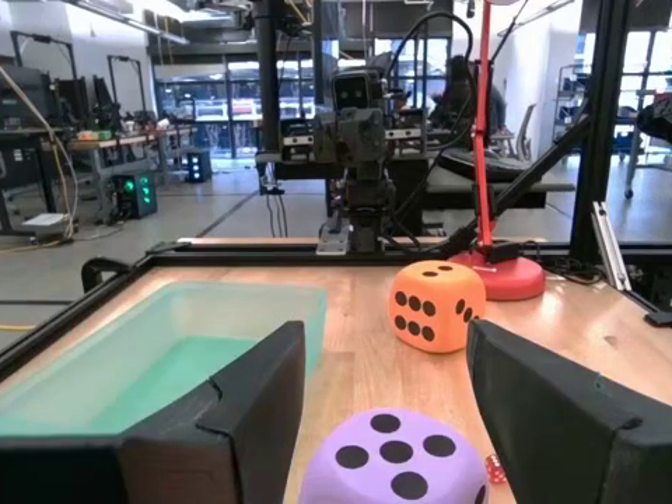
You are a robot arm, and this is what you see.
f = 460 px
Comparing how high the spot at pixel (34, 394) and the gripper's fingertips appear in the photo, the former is lower.
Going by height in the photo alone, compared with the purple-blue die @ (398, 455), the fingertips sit higher.
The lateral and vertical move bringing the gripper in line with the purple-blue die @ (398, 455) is 0.02 meters right and 0.12 meters down.
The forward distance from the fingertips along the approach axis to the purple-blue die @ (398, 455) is 0.08 meters.
